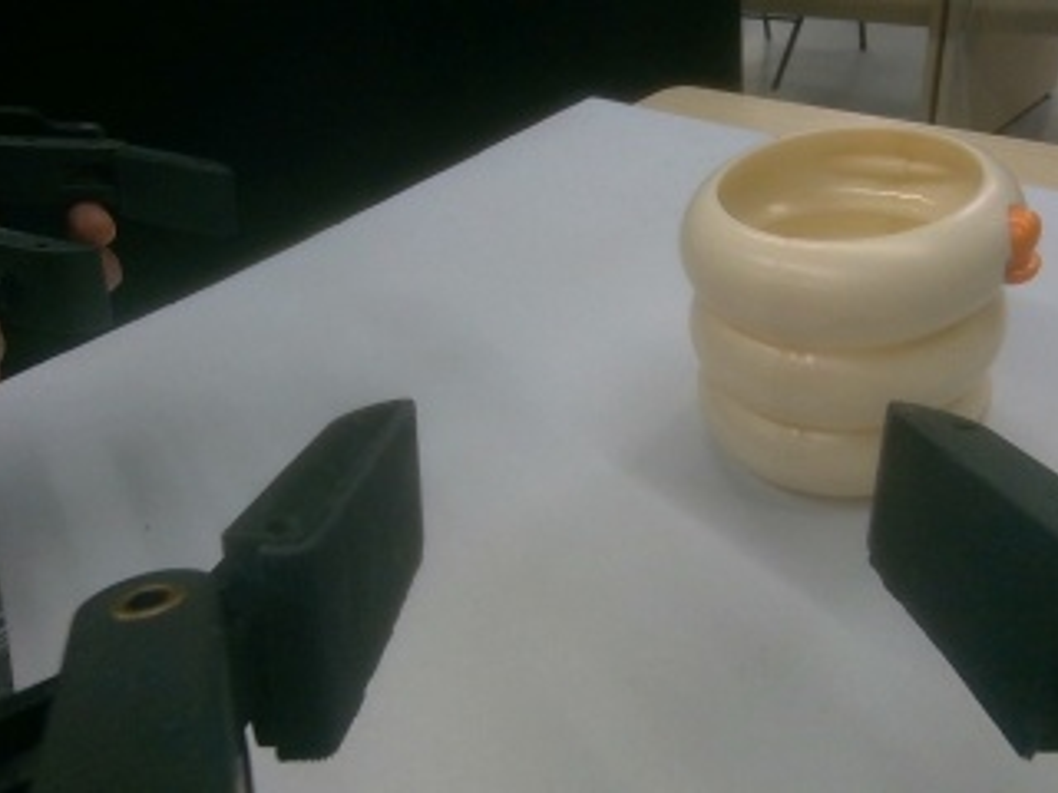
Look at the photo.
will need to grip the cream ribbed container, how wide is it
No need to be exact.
About 4 inches.

